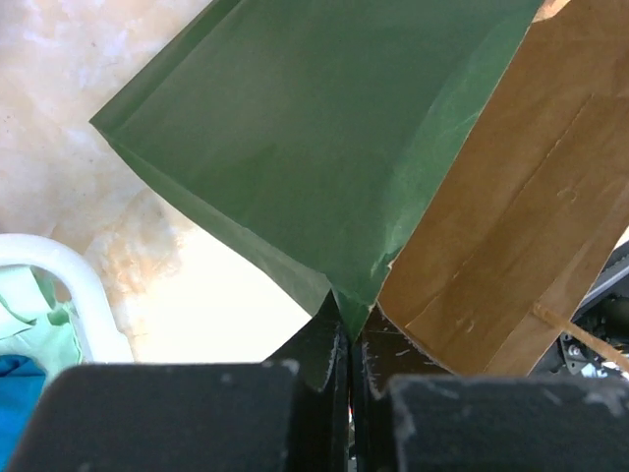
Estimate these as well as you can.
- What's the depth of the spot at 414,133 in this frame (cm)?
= 11.5
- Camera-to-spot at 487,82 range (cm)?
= 12.0
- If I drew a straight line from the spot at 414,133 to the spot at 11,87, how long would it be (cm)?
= 29.5
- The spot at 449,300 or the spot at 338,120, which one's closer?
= spot at 338,120
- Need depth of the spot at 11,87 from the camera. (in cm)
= 29.3
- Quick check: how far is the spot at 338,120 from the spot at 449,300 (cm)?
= 11.9
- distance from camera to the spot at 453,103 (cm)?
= 11.9
